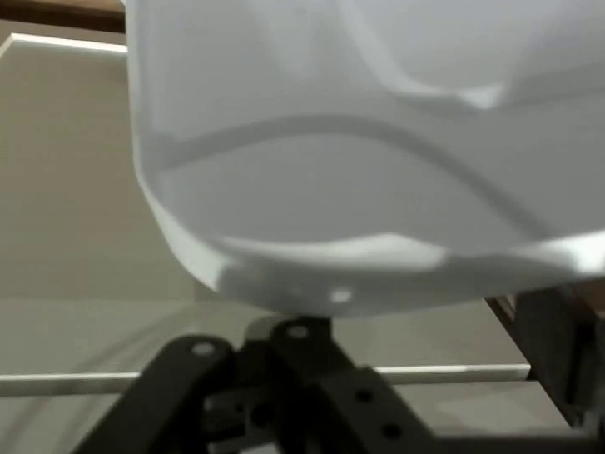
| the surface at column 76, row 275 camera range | 339 mm. |
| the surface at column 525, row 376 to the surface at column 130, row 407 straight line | 270 mm. |
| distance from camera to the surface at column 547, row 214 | 134 mm. |
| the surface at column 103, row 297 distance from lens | 326 mm. |
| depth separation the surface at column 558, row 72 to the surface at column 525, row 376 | 127 mm. |
